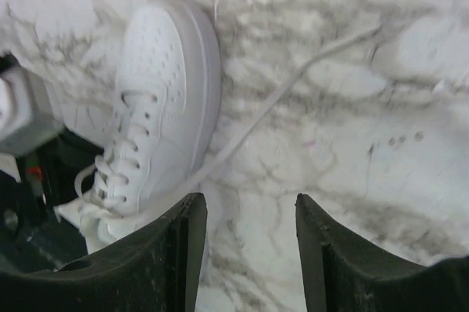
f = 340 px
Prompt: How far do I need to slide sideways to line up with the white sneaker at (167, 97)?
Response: Left 0.068 m.

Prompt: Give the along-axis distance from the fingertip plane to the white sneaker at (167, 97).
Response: 0.121 m.

